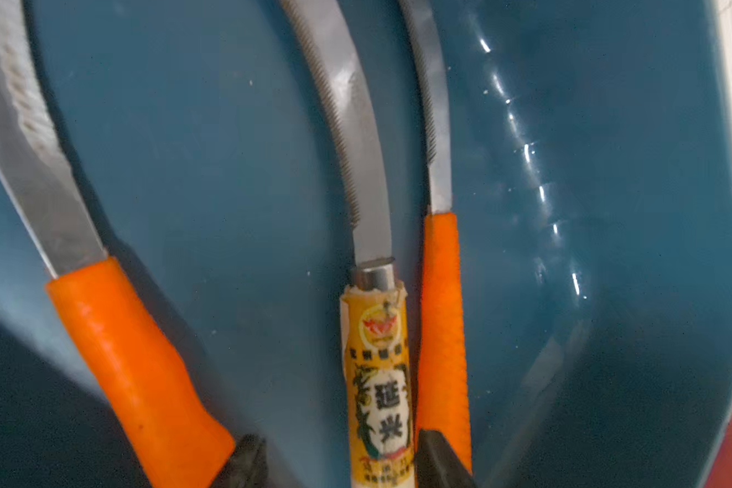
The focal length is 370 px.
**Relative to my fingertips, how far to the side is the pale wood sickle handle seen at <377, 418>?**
11 mm right

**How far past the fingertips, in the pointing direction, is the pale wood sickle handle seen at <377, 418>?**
22 mm

